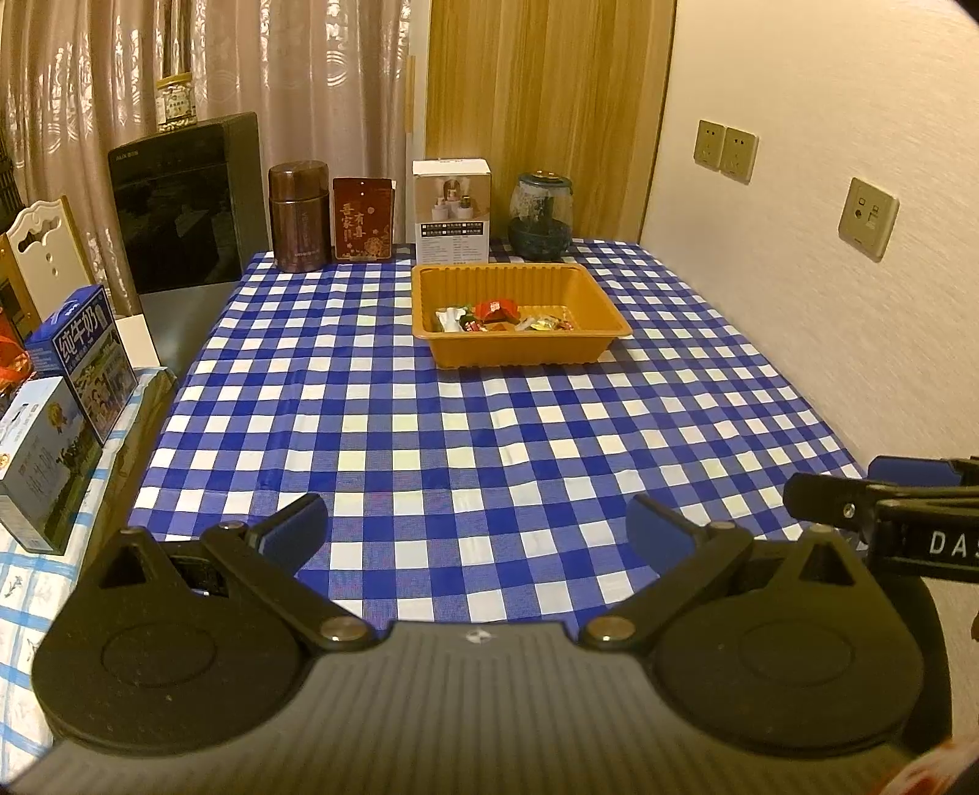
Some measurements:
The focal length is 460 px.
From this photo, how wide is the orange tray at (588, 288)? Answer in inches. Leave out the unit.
10.8
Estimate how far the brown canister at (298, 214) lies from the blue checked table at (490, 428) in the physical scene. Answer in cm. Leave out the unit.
52.2
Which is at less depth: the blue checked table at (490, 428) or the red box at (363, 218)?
blue checked table
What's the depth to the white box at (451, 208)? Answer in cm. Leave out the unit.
75.0
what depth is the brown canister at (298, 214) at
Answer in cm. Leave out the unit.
71.5
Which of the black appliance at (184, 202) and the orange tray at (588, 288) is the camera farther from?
black appliance
